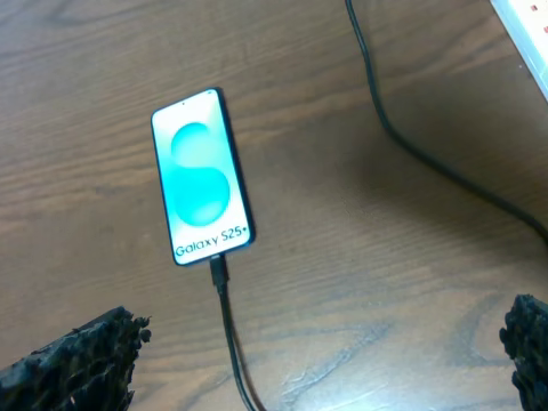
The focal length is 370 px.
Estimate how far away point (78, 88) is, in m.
0.398
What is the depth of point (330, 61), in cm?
34.2
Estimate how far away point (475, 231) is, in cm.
28.0
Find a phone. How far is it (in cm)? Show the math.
Location: (202, 182)
Edges: (161, 184), (238, 167)
Apparent size = √((238 − 161)² + (184 − 167)²) = 79 px
True size ≈ 7.4 cm
Distance from the camera = focal length × true size ÷ apparent size = 370 × 7.4 ÷ 79 = 34.7 cm
